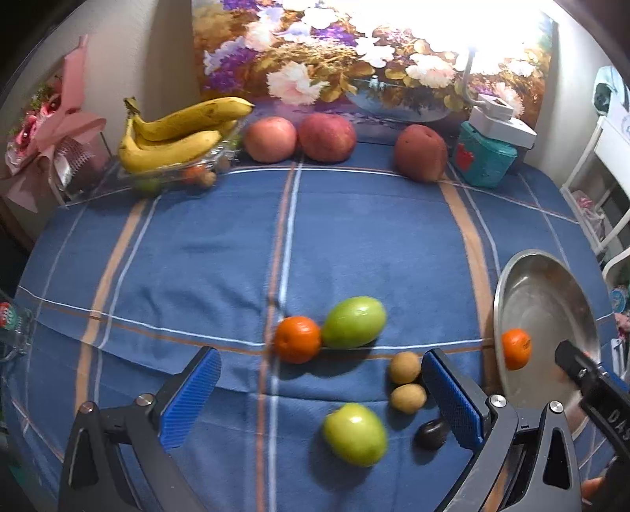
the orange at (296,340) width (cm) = 3
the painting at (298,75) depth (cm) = 26
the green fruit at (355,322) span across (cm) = 5
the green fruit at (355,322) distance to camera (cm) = 17
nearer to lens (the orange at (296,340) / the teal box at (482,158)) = orange
